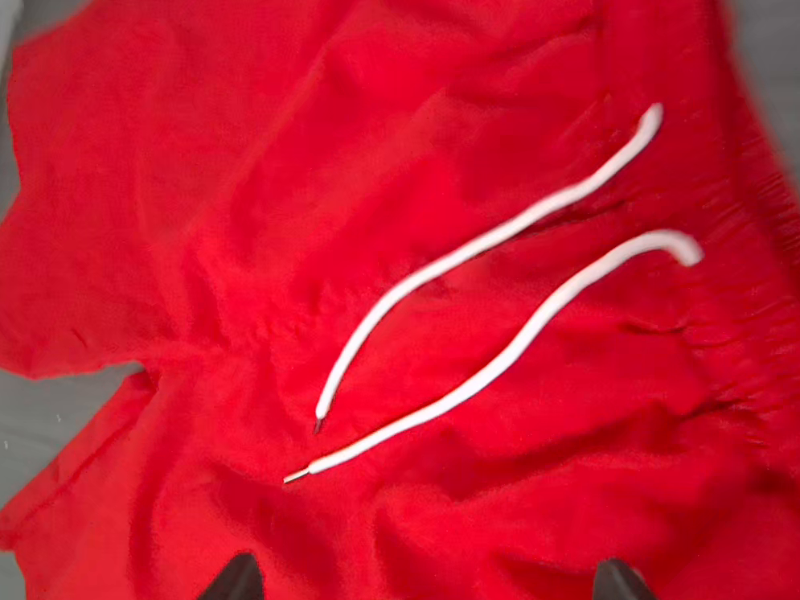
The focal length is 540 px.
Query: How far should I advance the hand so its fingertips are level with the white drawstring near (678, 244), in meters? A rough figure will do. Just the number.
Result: 0.13
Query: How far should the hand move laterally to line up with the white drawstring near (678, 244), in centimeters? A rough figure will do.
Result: 10 to the right
